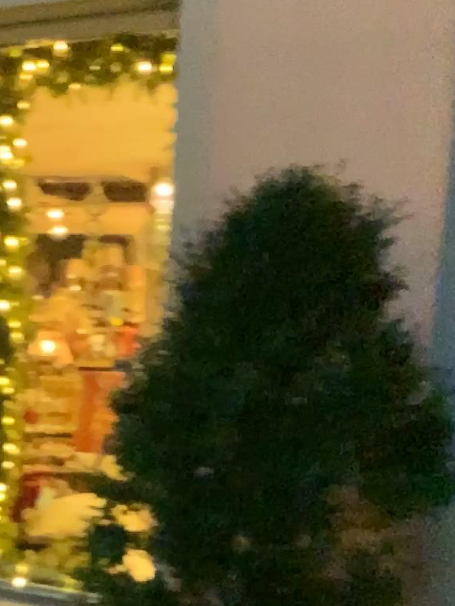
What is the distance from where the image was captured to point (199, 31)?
13.1 feet

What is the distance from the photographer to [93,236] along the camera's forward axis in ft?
14.5

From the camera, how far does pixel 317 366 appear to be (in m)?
2.96

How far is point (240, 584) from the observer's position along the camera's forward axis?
273cm

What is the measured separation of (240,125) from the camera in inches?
153

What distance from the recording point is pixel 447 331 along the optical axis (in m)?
3.43

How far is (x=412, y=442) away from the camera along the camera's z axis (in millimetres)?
3031

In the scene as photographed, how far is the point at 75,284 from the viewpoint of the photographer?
14.5ft

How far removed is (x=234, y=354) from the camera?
2881 millimetres

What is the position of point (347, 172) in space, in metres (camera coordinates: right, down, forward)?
(0.34, -0.37, 3.73)
